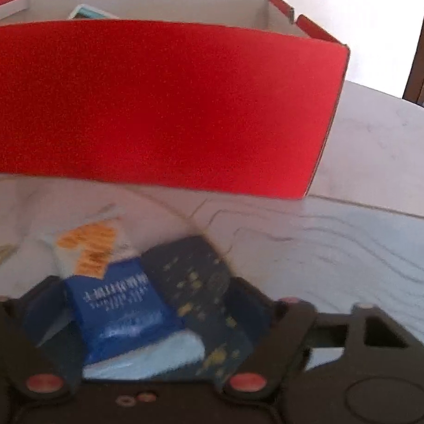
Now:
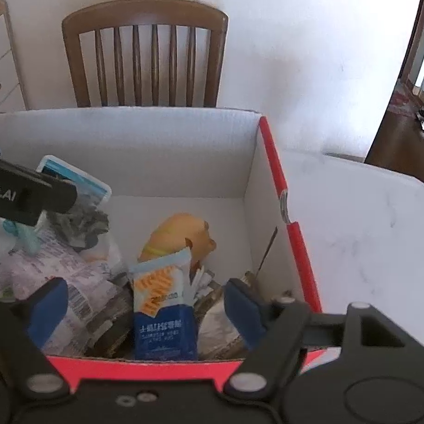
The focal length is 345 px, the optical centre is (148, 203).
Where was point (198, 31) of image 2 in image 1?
hidden
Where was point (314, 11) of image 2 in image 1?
[329, 7]
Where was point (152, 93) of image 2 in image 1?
hidden
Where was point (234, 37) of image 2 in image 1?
hidden
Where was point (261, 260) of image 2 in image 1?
hidden
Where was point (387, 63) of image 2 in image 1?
[398, 61]
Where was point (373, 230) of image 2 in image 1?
[386, 123]
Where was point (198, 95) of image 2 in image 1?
hidden
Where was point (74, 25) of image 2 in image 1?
hidden
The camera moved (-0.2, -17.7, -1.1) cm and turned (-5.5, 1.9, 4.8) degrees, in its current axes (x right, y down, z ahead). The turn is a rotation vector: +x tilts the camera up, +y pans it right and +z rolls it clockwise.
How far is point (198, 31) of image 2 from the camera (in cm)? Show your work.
Match in image 1: hidden, so can't triangulate
Depth ~ 89.2 cm
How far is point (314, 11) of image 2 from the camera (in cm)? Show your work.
Match in image 1: (329, 7)
Lens distortion: too large to triangulate
Depth ~ 79.7 cm
